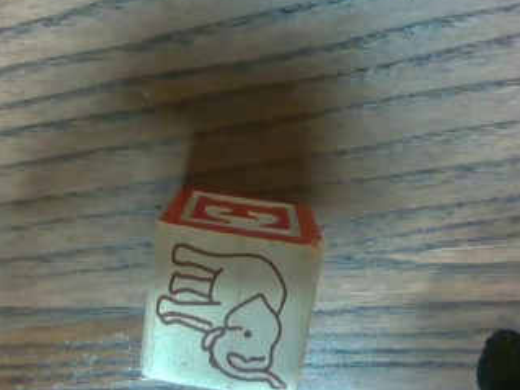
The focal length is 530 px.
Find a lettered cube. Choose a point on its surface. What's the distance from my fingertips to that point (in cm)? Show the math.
Where the fingertips would meet: pixel (227, 357), depth ≈ 9.5 cm
Lettered cube: pixel (238, 252), depth ≈ 9.3 cm
Ahead = object depth - fingertip depth = 9.3 - 9.5 = -0.2 cm
Right of the fingertips ≈ 0.2 cm
Down from the fingertips ≈ -1.9 cm
Straight-line distance = √(ahead² + right² + down²) = √((-0.2)² + 0.2² + (-1.9)²) = 1.9 cm
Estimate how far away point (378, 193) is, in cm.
11.9
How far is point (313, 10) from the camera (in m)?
0.112
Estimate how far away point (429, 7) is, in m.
0.110
